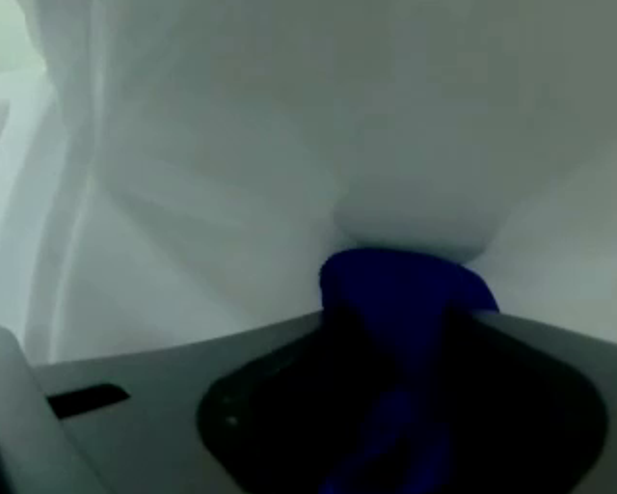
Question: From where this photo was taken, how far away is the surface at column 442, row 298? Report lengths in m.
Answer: About 0.103 m.

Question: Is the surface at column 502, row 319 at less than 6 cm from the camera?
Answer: Nope.

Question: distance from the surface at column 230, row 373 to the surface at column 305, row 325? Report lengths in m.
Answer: About 0.034 m.

